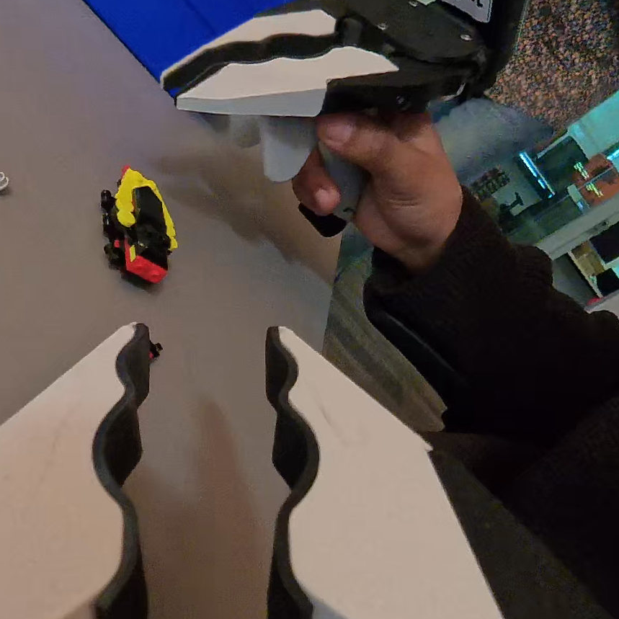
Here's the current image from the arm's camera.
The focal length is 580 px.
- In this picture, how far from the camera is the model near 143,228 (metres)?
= 0.247
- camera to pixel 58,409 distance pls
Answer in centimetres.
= 9.5
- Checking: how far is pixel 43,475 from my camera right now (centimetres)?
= 8.0
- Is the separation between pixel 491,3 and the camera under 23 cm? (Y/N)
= N
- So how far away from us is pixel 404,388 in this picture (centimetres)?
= 179.8
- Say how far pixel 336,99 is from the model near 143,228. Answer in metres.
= 0.103
